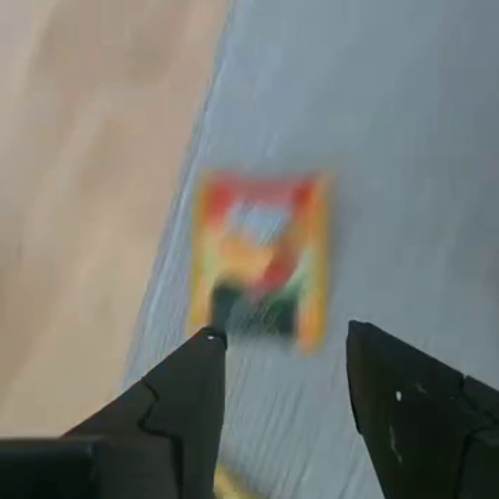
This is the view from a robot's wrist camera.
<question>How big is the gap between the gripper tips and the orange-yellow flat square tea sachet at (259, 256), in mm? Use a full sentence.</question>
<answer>The gap from the gripper tips to the orange-yellow flat square tea sachet at (259, 256) is around 106 mm.</answer>
